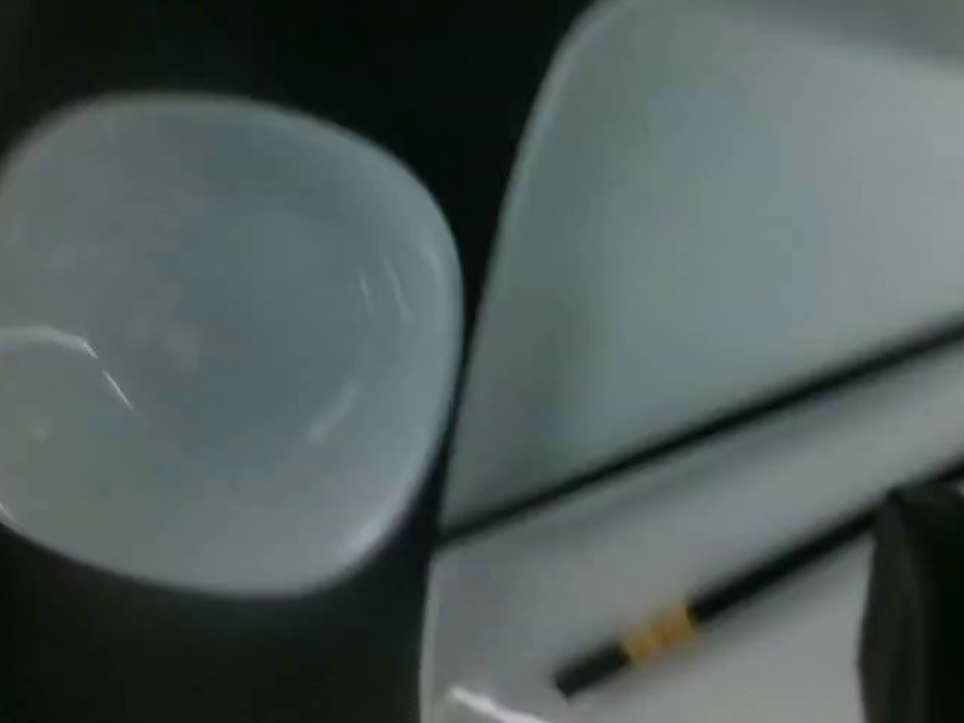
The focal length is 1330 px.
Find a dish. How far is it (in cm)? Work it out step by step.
Pixel: (206, 338)
Edge pixels: (145, 579), (264, 104)
Size in pixels = √((264 - 145)² + (579 - 104)²) = 490 px
Real size ≈ 12.6 cm
Depth = focal length · real size / size in pixels = 1330 · 12.6 / 490 = 34.2 cm
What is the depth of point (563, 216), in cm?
33.3
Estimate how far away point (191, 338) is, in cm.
35.5
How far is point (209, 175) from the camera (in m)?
0.342
